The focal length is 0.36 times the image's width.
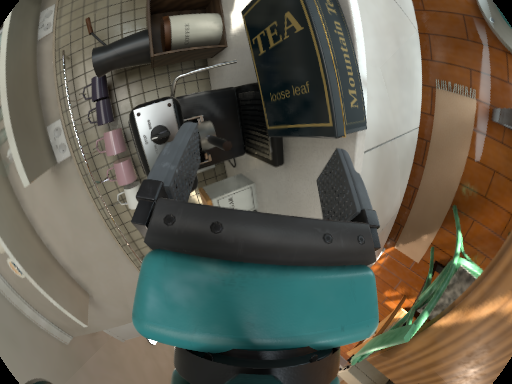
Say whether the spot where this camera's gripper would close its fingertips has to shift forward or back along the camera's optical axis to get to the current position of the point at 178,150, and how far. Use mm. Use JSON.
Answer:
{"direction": "back", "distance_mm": 37}

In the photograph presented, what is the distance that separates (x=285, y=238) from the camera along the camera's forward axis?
65 mm

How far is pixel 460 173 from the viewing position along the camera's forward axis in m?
0.521

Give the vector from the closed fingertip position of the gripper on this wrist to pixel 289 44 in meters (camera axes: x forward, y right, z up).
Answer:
(0.038, 0.033, 0.148)

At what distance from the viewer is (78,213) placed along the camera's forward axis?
0.505 m

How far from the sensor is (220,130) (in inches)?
16.89

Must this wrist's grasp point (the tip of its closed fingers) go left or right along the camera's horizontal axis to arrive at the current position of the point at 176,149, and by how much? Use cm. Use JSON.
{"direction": "left", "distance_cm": 4.9}

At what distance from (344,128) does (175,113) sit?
25.1cm

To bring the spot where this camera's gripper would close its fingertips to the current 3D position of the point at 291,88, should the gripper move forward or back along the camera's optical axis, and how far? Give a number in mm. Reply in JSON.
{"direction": "forward", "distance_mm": 71}

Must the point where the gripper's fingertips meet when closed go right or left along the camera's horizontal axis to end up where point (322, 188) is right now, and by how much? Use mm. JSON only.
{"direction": "right", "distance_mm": 44}

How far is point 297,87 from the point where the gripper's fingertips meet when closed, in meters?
0.123

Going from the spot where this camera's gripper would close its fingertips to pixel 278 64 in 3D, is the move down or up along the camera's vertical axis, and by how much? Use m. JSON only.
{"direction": "up", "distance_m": 0.138}

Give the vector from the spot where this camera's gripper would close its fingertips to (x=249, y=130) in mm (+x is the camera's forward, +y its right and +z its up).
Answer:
(300, -22, 122)

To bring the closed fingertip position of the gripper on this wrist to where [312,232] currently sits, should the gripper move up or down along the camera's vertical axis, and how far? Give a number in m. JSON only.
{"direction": "down", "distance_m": 0.043}

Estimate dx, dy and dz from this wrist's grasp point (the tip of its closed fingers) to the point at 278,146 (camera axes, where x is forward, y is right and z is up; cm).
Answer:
(25.0, 4.1, 6.9)

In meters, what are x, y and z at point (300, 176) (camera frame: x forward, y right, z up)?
(0.379, 0.094, 0.033)

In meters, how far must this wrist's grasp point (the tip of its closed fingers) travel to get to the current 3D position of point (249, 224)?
0.074

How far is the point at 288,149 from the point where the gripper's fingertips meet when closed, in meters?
0.267

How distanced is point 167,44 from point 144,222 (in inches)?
21.12

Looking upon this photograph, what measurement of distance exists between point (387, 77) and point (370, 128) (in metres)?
0.156
